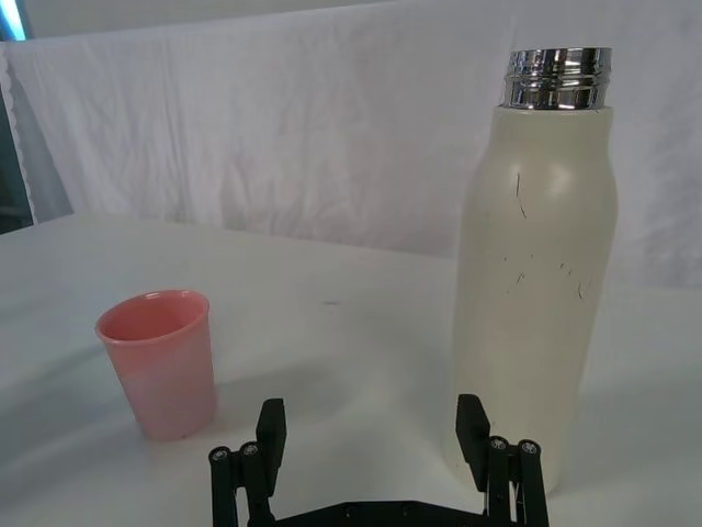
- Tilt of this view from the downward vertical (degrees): 67
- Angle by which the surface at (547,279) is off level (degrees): 88
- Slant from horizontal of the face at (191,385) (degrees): 86
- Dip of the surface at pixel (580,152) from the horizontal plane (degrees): 75
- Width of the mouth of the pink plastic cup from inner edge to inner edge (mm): 61
